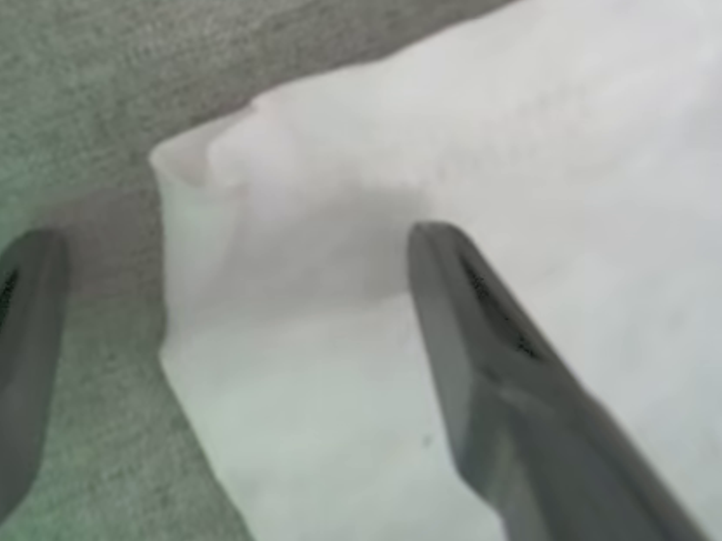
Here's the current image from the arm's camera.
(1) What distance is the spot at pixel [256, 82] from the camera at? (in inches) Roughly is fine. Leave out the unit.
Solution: 5
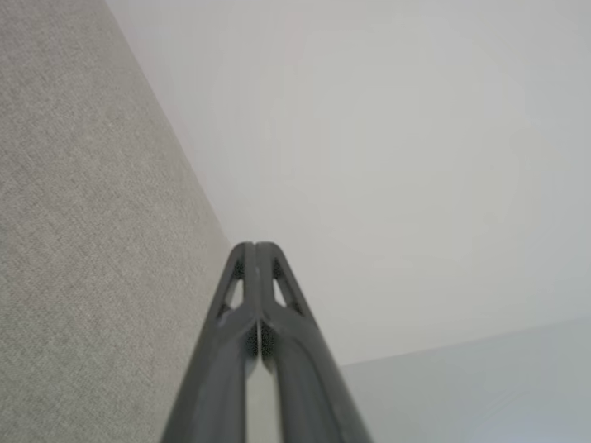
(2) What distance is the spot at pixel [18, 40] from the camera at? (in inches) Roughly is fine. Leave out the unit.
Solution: 9
